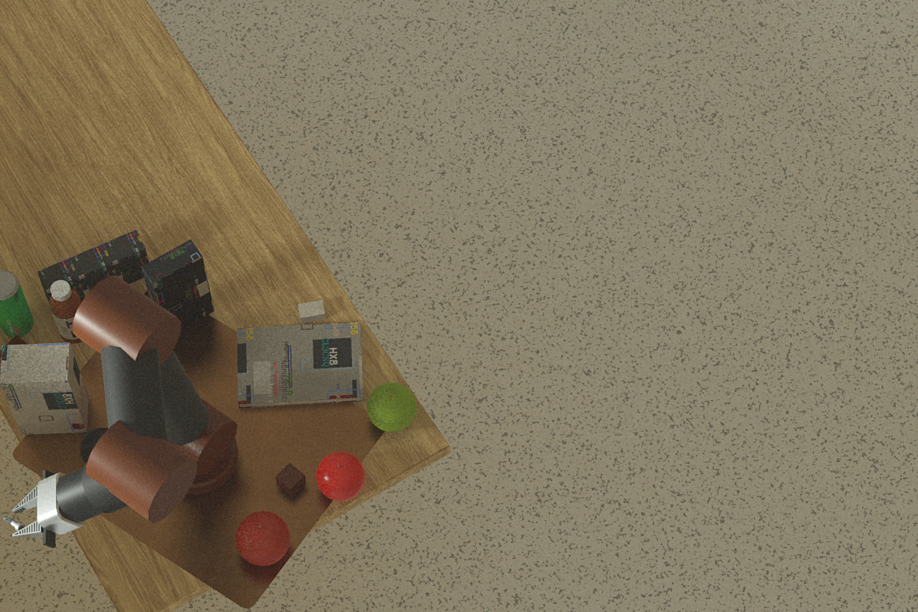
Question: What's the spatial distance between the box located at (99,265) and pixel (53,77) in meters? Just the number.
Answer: 0.44

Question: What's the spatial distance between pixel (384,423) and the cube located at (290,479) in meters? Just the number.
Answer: 0.17

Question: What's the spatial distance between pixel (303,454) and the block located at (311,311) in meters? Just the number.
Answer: 0.24

